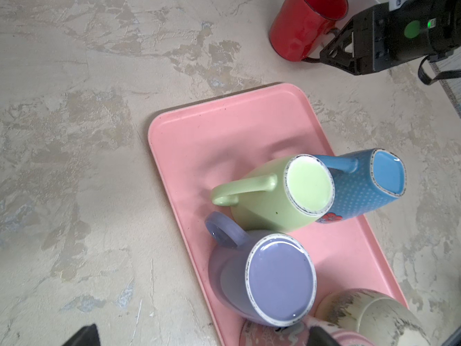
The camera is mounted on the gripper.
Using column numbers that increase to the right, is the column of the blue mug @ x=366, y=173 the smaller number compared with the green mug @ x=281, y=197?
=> no
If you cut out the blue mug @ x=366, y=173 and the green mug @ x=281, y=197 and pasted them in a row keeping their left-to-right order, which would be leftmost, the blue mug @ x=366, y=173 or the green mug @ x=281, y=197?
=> the green mug
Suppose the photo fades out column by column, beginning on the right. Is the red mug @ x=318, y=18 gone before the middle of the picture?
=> yes
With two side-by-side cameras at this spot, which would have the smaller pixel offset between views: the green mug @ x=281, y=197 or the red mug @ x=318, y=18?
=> the red mug
